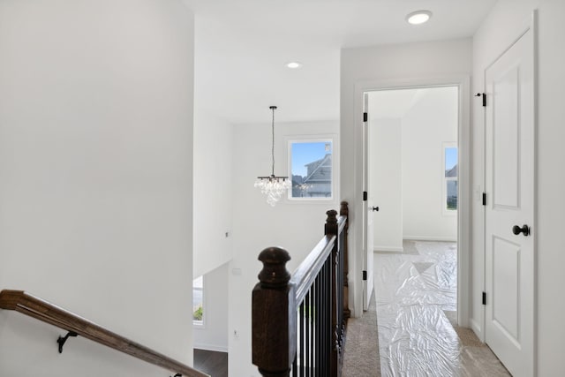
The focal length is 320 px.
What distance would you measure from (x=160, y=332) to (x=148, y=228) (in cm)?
68

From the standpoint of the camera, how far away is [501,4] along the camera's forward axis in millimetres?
2148

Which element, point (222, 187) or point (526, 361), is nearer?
point (526, 361)

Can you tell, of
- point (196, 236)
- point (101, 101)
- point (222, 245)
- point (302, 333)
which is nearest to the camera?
point (302, 333)

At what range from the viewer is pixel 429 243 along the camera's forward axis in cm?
688

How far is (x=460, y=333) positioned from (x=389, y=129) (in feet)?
13.9

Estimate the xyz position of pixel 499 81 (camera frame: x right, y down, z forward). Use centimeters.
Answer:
(147, -72, 219)

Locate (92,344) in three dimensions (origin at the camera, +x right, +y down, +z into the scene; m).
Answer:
(-0.93, 0.76, 1.59)

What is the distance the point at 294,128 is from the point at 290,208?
163 centimetres

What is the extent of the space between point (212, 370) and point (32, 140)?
641cm

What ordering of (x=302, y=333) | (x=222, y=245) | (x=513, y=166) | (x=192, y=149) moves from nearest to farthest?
1. (x=302, y=333)
2. (x=513, y=166)
3. (x=192, y=149)
4. (x=222, y=245)

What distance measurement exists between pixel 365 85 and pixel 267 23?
39.2 inches

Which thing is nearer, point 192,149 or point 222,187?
point 192,149

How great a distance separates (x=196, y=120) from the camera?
16.9ft

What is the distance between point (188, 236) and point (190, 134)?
0.77 meters

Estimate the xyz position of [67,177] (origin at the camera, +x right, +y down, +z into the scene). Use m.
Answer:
(-0.96, -0.05, 1.45)

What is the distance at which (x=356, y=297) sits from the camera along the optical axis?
2857 millimetres

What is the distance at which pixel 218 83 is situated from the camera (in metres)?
4.04

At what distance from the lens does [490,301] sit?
2326mm

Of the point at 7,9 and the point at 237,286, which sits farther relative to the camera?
the point at 237,286

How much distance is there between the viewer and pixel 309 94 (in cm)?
457

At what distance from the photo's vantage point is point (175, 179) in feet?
7.46

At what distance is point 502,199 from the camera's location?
84.2 inches
